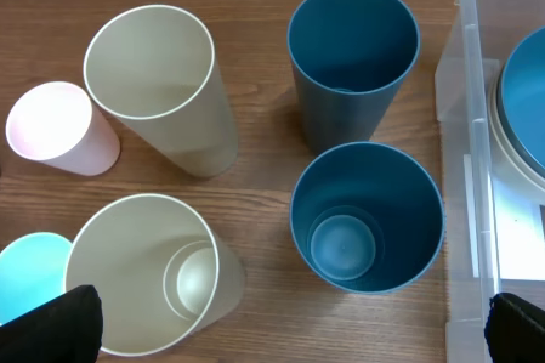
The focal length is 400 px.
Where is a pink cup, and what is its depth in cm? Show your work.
Location: (61, 128)
Opposite edges: (54, 167), (77, 87)
Apparent span = √((77 - 54)² + (167 - 87)²) = 83 px
True span ≈ 7.6 cm
Distance from the camera = focal length × true span / apparent span = 400 × 7.6 / 83 = 36.6 cm
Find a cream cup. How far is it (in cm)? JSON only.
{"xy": [145, 274], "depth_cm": 32.9}
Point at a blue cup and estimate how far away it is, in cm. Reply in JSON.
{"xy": [367, 217], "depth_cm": 37.3}
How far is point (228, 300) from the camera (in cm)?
30.2
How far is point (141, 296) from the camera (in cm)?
31.1
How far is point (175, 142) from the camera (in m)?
0.300
